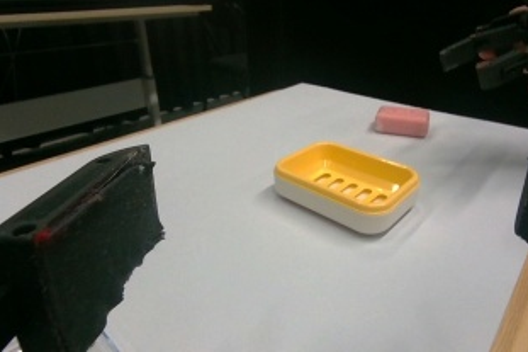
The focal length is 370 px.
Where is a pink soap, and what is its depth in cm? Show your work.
Position in the image: (398, 119)
Edges: (375, 119), (428, 123)
Size in the image = √((428 - 375)² + (123 - 119)²) = 53 px
True size ≈ 7.4 cm
Distance from the camera = focal length · true size / size in the image = 370 · 7.4 / 53 = 51.7 cm
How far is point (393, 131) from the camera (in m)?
0.542
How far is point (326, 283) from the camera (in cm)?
27.4
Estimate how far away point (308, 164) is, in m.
0.410
